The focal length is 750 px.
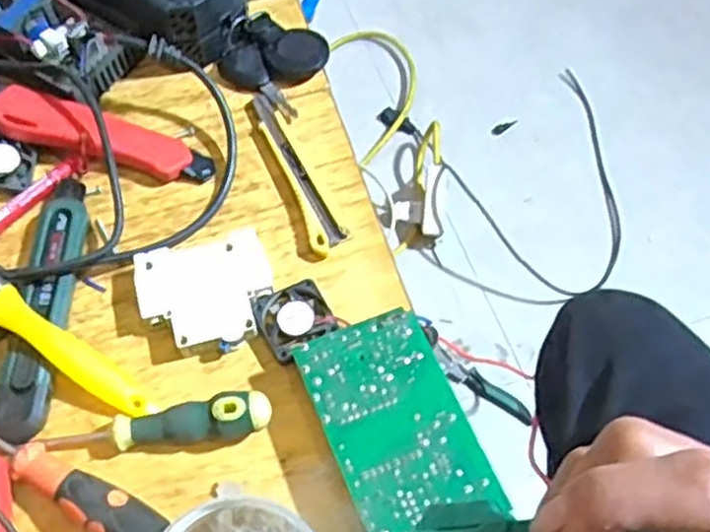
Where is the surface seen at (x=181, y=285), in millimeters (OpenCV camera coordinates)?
(-99, 11, 425)

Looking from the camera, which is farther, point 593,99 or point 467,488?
point 593,99

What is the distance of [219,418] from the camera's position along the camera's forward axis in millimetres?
382

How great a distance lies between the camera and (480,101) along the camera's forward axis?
1.18 meters

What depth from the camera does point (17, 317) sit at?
399 millimetres

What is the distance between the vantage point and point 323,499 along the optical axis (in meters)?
0.39

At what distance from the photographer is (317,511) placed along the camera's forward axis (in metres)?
0.39

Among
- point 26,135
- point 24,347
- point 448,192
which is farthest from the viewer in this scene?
point 448,192

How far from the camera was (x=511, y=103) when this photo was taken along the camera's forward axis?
3.877 feet

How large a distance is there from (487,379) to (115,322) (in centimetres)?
66.5

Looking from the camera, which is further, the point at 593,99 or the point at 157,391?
the point at 593,99

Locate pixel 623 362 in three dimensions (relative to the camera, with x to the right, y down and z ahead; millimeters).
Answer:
(214, 77, 607)

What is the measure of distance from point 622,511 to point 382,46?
1110 mm

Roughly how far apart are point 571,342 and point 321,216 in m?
0.29

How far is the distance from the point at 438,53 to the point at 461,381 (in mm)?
557

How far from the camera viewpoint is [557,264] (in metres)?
1.06

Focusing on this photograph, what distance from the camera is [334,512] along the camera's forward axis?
38.8 cm

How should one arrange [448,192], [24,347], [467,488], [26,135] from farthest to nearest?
[448,192] → [26,135] → [24,347] → [467,488]

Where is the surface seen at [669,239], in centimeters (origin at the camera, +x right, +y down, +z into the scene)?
(44.7, -3.7, 109.1)

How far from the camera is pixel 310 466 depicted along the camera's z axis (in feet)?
1.31

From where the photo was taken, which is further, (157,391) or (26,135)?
(26,135)

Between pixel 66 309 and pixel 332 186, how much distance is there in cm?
17.8

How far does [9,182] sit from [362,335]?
0.25 m
